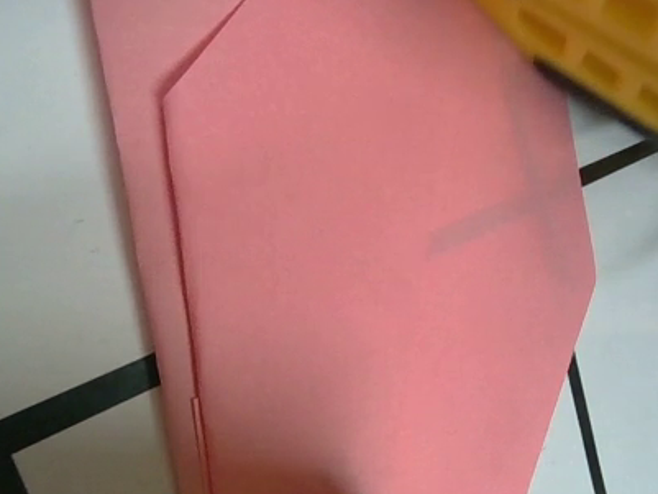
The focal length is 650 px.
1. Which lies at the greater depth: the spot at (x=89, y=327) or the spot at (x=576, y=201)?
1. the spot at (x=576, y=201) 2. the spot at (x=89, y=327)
1. the spot at (x=576, y=201)
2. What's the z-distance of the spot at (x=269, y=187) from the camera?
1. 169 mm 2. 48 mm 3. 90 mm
3. 90 mm
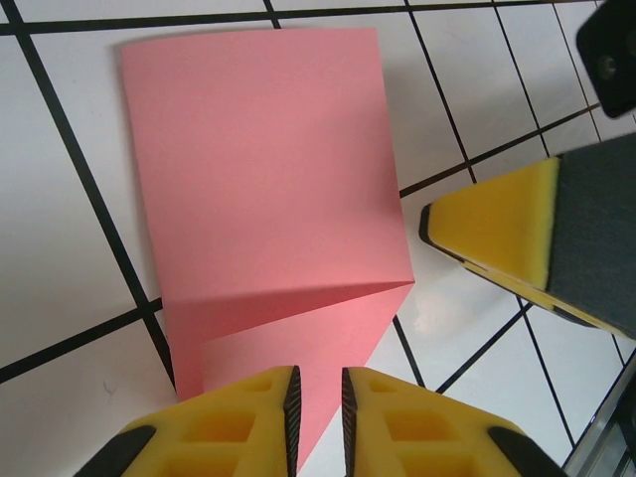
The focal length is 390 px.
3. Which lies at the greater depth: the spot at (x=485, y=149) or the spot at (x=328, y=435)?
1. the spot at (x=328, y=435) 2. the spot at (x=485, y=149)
2. the spot at (x=485, y=149)
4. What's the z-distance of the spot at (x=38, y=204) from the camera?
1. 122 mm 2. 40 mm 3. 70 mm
1. 122 mm
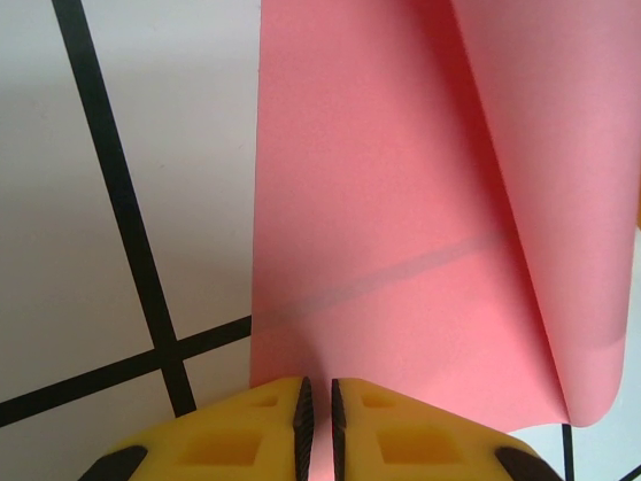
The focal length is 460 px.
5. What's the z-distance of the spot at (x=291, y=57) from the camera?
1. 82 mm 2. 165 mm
1. 82 mm
